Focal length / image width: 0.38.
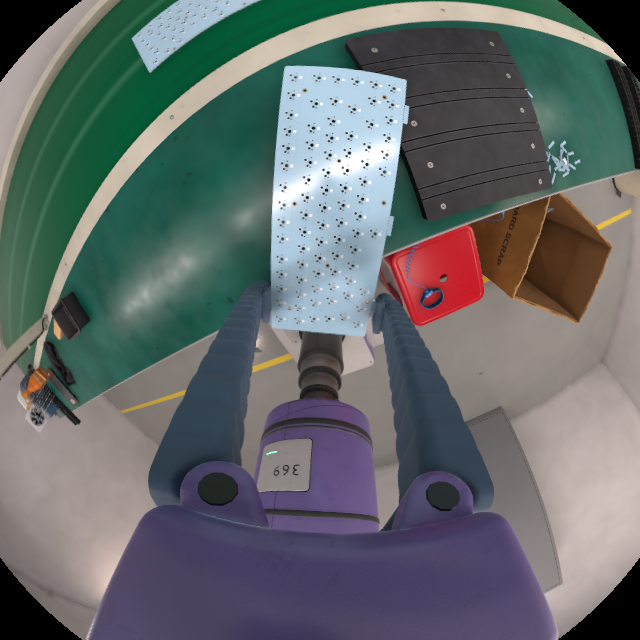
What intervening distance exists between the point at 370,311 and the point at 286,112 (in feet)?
0.825

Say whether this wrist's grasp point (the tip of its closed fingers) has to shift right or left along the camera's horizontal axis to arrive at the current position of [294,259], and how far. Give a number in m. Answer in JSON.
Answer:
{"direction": "left", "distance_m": 0.032}

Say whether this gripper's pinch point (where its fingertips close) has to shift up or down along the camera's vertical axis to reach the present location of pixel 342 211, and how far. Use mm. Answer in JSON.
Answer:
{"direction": "up", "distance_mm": 95}

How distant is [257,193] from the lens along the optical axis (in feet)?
0.887

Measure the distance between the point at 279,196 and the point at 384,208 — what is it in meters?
0.111

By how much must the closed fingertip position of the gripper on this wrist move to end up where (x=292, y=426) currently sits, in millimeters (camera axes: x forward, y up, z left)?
(180, -248, 63)

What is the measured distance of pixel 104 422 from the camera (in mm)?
1826

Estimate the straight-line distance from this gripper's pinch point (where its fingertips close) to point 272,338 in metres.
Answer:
1.082

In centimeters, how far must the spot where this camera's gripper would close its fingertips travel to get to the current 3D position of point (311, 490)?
32.7

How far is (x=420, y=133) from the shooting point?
0.204m

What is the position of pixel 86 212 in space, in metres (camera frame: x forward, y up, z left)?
(0.261, 0.199, 0.433)

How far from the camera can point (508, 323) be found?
1225 mm

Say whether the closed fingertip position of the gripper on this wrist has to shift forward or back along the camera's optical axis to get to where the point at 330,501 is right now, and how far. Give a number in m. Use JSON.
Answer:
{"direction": "forward", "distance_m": 0.036}

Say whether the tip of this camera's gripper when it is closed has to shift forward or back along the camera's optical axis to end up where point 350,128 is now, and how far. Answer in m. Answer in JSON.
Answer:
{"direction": "back", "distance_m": 0.118}

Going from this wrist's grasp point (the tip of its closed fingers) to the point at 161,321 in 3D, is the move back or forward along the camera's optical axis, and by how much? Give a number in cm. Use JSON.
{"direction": "forward", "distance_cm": 8.3}

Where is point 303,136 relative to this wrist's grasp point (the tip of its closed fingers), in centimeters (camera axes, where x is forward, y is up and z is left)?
(-11.2, 16.4, 2.0)

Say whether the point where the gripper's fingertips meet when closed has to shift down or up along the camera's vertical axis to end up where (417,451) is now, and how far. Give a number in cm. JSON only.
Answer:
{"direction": "down", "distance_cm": 6.3}

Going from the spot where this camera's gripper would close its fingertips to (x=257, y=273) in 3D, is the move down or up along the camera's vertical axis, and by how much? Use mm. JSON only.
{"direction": "up", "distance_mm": 48}

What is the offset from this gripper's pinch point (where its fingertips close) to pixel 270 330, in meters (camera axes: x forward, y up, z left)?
(1.010, -0.077, 0.278)

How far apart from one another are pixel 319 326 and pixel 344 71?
0.307 m
